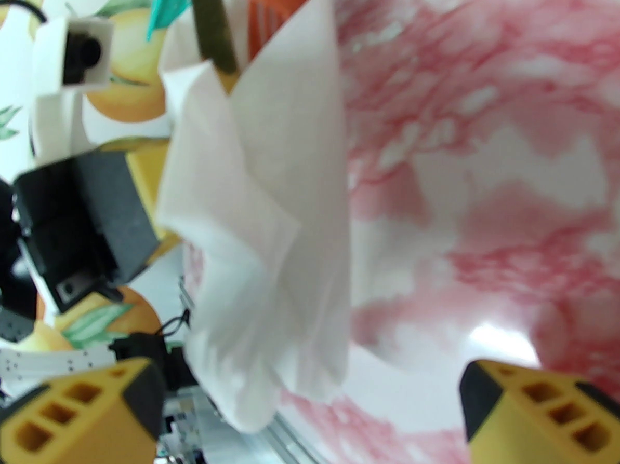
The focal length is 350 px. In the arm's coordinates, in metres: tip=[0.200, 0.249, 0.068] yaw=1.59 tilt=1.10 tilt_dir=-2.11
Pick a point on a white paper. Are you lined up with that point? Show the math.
White paper: at (268, 186)
Going straight down, the gripper lands at: (460, 341)
Error right in the image ≈ -0.034 m
Error up in the image ≈ 0.062 m
Image right, in the arm's axes = (cos(yaw), sin(yaw)) = (cos(1.59), sin(1.59)) = (-0.019, 1.000)
Image up, in the arm's axes = (-sin(yaw), cos(yaw)) = (-1.000, -0.019)
Move = error right * image right + error up * image up = -0.034 * (-0.019, 1.000) + 0.062 * (-1.000, -0.019) = (-0.061, -0.035) m
New position = tip + move = (0.200, 0.249) + (-0.061, -0.035) = (0.139, 0.214) m
Length of the move = sqrt((-0.061)^2 + (-0.035)^2) = 0.070 m
Lined up (within 0.02 m)? 0.070 >= 0.02, so no
